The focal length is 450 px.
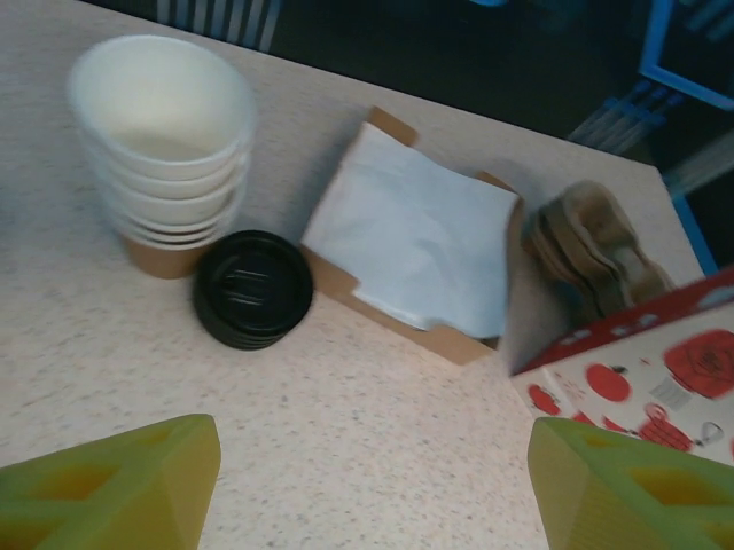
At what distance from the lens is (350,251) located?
0.430 m

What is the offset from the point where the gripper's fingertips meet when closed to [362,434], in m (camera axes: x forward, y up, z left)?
(0.294, -0.105, 0.005)

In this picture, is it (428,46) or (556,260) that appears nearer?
(556,260)

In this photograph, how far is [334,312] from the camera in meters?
0.425

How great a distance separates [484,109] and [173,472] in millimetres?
671

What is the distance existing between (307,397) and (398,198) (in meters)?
0.223

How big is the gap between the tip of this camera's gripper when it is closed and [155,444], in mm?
42

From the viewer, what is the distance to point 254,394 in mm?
363

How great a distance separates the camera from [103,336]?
1.102ft

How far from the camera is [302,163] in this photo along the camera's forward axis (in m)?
0.483

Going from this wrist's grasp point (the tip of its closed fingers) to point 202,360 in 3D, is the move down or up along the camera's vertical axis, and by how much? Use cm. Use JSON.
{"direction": "down", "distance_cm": 3.5}

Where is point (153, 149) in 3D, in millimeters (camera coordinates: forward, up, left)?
(257, 72, 124)

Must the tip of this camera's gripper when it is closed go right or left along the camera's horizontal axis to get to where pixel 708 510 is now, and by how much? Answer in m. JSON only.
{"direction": "right", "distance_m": 0.043}

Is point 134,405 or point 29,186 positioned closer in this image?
point 134,405

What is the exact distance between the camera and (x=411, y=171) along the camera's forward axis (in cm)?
50.2

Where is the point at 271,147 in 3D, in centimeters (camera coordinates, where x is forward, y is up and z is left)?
(47.5, 13.6, 10.2)

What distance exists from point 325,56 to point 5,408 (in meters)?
0.475

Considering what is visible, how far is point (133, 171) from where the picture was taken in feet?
0.738

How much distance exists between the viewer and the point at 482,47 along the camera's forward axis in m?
0.557

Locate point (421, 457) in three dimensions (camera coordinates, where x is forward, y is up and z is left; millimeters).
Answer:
(399, -165, -49)

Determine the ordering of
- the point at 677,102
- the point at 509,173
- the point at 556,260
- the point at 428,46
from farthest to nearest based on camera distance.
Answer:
the point at 677,102
the point at 509,173
the point at 428,46
the point at 556,260

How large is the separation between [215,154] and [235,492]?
245 mm

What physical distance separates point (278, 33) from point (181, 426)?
530 mm

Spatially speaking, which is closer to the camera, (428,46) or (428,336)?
(428,336)

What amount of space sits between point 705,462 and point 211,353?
13.65 inches

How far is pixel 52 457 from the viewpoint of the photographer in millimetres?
70

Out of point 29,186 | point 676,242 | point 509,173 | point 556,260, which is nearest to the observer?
point 29,186
